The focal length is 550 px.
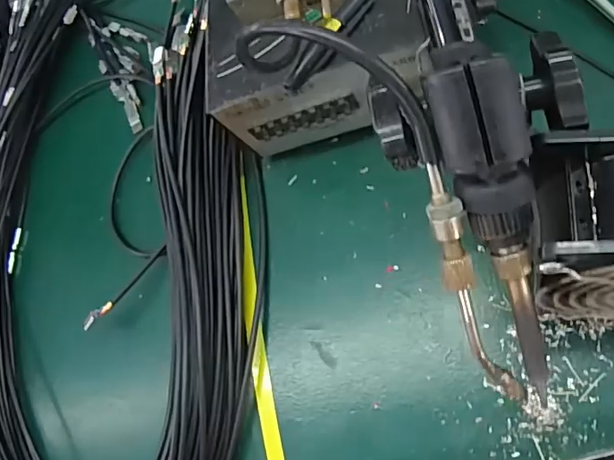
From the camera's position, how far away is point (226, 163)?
1.088ft

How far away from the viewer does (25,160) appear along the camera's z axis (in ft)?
1.419

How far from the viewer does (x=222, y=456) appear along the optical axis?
282mm

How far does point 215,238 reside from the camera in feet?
1.034

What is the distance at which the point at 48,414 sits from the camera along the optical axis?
36.6 cm

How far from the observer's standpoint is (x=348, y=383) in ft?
0.902

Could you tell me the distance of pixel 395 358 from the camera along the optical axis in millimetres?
269
